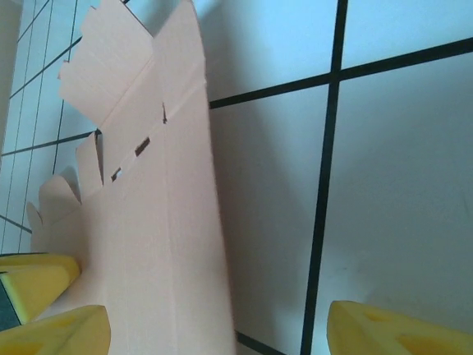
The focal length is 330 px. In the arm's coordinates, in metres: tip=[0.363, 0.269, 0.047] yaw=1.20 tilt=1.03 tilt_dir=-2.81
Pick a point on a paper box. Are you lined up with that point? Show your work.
Paper box: pixel (140, 225)
Going straight down, the gripper lands at: (287, 311)
Gap right in the picture ≈ -0.091 m
Gap up in the picture ≈ 0.044 m
Picture right, in the arm's axes = (cos(yaw), sin(yaw)) = (cos(1.20), sin(1.20)) = (0.362, 0.932)
Picture up, in the arm's axes = (-sin(yaw), cos(yaw)) = (-0.932, 0.362)
Move = gap right · picture right + gap up · picture up = -0.091 · (0.362, 0.932) + 0.044 · (-0.932, 0.362) = (-0.074, -0.069) m
Goal = tip + move = (0.363, 0.269) + (-0.074, -0.069) = (0.289, 0.200) m
Distance to move = √((-0.074)² + (-0.069)²) = 0.101 m
Lined up (within 0.02 m)? 0.101 ≥ 0.02, so no
